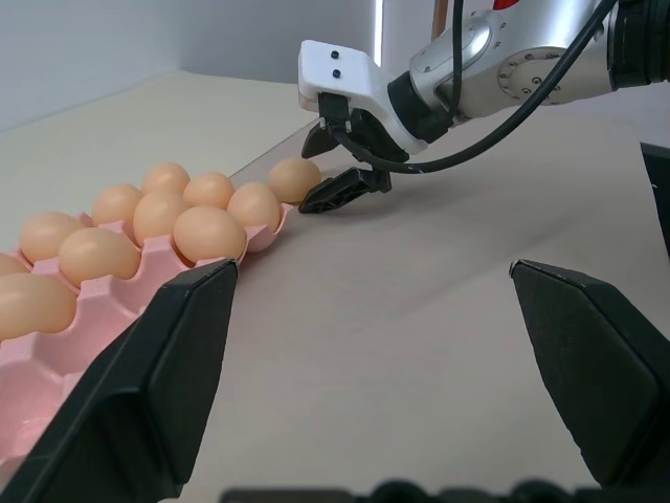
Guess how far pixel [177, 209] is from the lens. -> ~28.9 centimetres
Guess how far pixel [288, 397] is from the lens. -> ~21.2 centimetres
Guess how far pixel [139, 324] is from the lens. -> ~6.9 centimetres
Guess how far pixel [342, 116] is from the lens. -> ~27.0 centimetres
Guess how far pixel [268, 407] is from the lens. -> ~20.8 centimetres
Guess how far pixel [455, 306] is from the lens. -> ~26.1 centimetres
